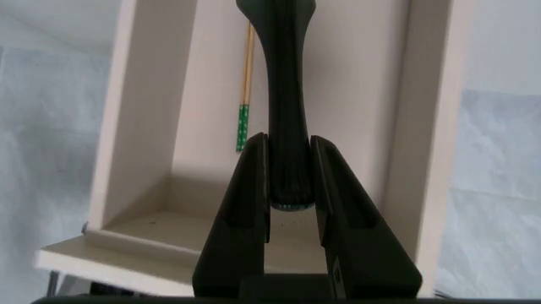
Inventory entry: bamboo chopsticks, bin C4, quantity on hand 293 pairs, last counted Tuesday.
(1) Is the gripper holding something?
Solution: Yes, it is.
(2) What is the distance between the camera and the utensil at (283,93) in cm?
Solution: ~15.1 cm
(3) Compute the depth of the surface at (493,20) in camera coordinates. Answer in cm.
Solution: ~39.6 cm
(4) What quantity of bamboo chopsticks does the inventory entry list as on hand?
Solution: 293 pairs.
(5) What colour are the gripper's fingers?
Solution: Black.
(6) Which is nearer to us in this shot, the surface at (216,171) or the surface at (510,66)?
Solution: the surface at (216,171)
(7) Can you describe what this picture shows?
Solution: A gripper holds a dark, long-handled object over a pale open drawer or box, with a thin stick with a patterned end lying inside.
